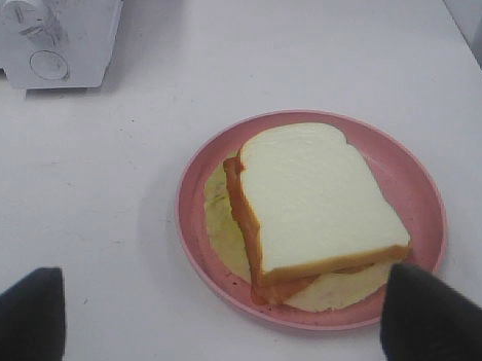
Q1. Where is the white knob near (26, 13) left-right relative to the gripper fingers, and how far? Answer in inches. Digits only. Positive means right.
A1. -6.4

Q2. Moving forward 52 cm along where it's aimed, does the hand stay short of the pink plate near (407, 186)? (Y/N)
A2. N

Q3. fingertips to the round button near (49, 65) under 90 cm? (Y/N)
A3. Y

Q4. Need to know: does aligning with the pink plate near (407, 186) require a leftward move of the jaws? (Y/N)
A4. N

